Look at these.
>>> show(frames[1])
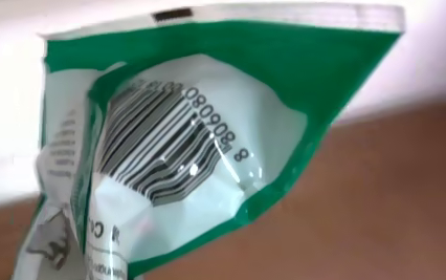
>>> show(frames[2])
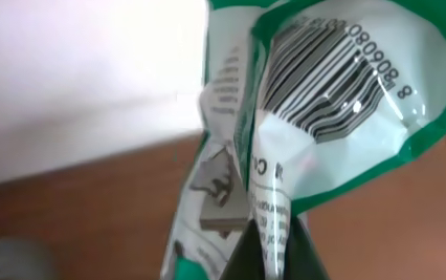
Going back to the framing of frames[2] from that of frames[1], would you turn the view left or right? Left
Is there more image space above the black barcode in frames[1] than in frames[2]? Yes
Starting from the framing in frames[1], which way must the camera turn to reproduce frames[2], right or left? Left
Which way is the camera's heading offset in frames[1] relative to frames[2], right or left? Right
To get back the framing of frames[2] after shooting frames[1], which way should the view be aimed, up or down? Down
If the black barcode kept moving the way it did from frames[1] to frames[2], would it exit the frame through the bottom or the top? The top
